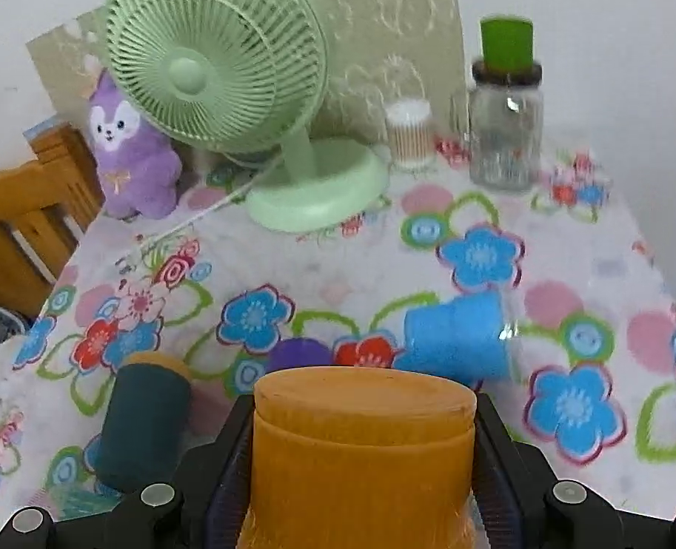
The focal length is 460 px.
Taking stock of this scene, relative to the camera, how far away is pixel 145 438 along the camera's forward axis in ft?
0.982

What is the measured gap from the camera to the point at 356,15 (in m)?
0.482

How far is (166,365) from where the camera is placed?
33.9 centimetres

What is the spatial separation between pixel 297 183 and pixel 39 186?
46.0 centimetres

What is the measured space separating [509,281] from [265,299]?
0.230 meters

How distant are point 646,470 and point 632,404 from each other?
0.055 metres

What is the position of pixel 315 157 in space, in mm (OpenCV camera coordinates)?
(-28, -146, 555)

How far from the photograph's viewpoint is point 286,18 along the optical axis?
0.299 m

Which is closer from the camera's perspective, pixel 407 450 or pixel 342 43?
pixel 407 450

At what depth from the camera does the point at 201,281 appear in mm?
475

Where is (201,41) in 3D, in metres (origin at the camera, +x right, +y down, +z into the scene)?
(-0.105, -0.178, 0.305)

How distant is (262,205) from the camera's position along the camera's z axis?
1.714 ft

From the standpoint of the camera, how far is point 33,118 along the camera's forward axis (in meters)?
0.588

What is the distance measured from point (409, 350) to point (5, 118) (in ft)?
2.440

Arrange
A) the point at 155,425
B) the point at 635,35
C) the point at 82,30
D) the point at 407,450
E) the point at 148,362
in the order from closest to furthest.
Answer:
the point at 407,450 < the point at 155,425 < the point at 148,362 < the point at 635,35 < the point at 82,30

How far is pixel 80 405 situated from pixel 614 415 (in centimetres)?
47.4

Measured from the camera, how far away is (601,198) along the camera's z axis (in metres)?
0.445

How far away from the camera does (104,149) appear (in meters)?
0.529

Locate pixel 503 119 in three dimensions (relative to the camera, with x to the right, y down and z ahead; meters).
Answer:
(0.163, -0.156, 0.416)

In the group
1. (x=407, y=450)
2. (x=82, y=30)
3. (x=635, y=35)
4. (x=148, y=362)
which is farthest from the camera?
(x=82, y=30)

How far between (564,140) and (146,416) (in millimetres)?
573

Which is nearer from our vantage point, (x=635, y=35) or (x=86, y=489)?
(x=86, y=489)

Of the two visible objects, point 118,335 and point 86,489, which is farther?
point 118,335
